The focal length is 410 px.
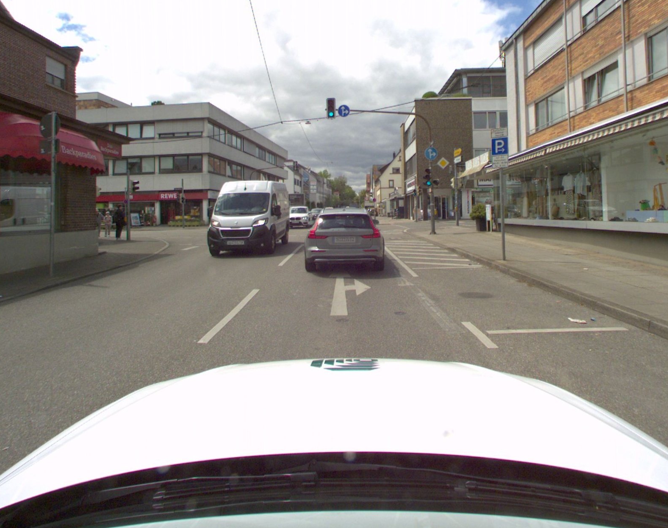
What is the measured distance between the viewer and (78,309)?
21.9ft

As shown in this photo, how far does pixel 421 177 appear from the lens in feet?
118

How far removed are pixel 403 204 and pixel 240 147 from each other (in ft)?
73.1

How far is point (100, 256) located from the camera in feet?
43.6

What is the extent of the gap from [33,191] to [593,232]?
19218mm

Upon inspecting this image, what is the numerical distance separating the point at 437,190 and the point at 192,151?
24633 mm

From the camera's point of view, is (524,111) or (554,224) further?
(524,111)

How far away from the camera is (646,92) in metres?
11.2

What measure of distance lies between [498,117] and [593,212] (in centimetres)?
2717

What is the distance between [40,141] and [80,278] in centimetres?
330

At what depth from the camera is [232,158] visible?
46376 millimetres

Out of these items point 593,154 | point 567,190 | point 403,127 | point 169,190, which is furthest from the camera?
point 403,127

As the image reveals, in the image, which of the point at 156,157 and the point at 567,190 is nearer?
the point at 567,190

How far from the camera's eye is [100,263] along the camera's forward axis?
39.1ft

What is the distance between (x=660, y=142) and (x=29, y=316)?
13.3m

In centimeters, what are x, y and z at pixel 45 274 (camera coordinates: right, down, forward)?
(-685, 21, 998)

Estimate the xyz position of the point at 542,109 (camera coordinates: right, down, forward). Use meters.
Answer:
(11.01, -8.05, 20.60)

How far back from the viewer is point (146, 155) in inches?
1631

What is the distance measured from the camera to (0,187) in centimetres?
964

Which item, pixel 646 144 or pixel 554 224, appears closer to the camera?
pixel 646 144

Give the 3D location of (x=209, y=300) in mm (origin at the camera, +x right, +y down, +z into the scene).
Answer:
(-2044, 562, 6975)

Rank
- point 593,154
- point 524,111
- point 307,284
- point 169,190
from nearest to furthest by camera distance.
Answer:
point 307,284, point 593,154, point 524,111, point 169,190

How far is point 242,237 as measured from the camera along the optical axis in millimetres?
13073
